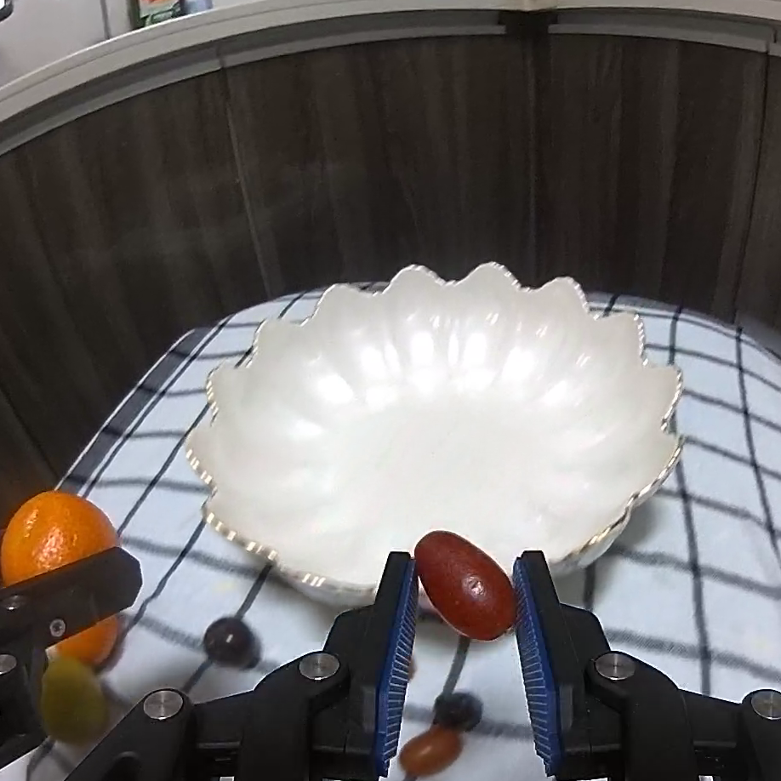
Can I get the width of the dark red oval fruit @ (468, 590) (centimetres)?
1.7 cm.
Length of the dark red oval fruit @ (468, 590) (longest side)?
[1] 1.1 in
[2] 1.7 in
1
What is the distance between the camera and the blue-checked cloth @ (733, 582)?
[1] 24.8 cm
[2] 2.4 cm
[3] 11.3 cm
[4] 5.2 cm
1
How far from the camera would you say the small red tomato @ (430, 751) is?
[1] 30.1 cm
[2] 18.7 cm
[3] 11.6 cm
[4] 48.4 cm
2
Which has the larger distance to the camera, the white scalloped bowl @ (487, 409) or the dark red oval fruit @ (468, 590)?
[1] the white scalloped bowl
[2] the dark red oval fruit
1
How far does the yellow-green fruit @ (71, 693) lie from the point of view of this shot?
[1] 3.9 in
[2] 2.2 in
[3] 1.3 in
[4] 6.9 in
4
